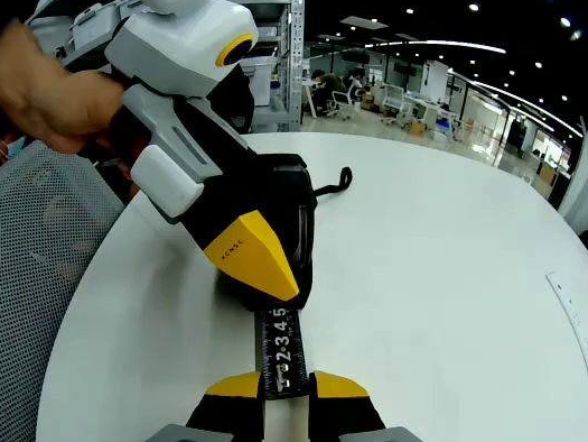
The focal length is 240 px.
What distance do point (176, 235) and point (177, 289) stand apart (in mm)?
74

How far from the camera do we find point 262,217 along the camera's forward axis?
0.438 ft

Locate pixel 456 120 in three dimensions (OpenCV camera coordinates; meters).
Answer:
(3.165, -2.107, 3.581)

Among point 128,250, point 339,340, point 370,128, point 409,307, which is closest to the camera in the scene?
point 339,340

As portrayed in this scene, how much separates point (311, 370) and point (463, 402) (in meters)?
0.111

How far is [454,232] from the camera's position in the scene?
0.238m

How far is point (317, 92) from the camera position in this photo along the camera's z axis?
3.289 m

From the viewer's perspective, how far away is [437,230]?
238mm

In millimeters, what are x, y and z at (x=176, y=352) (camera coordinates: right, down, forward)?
(-75, 80, 119)

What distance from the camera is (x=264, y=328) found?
0.127 meters

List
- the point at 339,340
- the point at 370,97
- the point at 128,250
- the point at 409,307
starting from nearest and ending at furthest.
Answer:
the point at 339,340 < the point at 409,307 < the point at 128,250 < the point at 370,97

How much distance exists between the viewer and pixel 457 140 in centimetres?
373.0

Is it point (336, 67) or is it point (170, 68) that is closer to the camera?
point (170, 68)

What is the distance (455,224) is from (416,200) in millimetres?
63

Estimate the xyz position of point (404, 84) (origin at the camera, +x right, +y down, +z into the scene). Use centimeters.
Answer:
(245.6, -314.6, 428.1)

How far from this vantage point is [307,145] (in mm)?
433

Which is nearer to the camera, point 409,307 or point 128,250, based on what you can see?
point 409,307

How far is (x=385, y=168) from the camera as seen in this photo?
1.203 ft

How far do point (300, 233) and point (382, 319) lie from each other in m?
0.084

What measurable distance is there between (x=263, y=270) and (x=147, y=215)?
208 millimetres

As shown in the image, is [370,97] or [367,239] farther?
[370,97]

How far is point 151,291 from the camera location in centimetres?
15.8

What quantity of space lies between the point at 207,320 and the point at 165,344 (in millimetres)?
35
